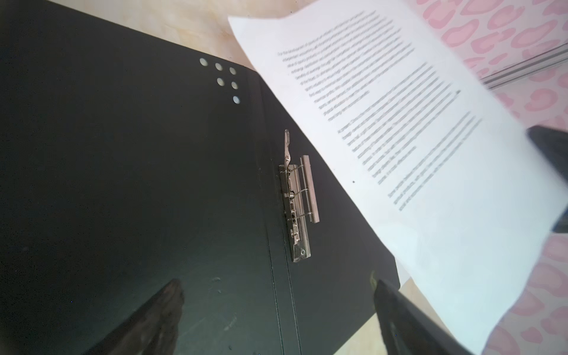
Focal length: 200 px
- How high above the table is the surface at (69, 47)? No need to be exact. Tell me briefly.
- It's 0 mm up.
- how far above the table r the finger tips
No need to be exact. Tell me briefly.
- The drop is 85 mm.
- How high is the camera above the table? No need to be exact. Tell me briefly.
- The camera is at 168 mm.
